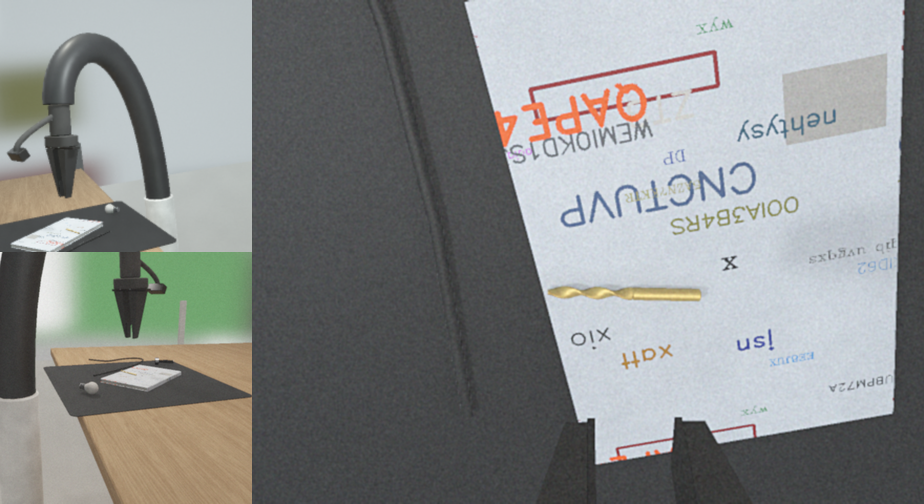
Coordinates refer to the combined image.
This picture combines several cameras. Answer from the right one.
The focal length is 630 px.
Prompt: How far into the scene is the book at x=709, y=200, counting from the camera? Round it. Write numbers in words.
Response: twenty-three centimetres

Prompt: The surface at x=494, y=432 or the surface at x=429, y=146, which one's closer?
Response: the surface at x=429, y=146

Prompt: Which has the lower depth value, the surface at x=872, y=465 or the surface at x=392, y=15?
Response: the surface at x=392, y=15

